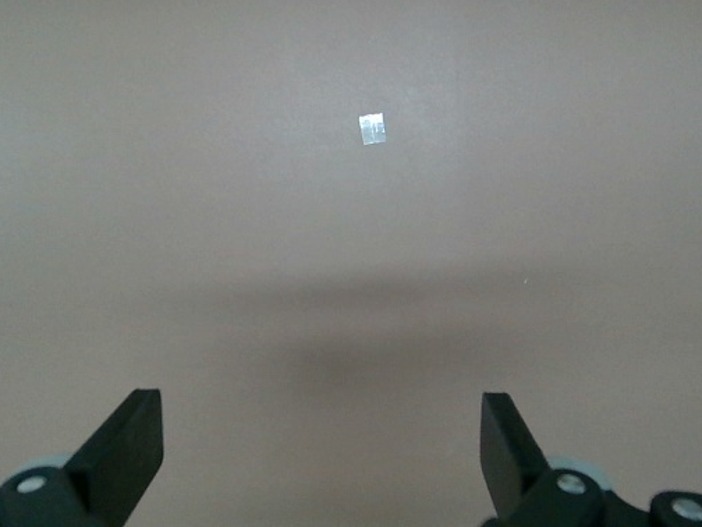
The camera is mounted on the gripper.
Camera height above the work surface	563 millimetres
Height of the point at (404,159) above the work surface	0 millimetres
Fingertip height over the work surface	404 millimetres
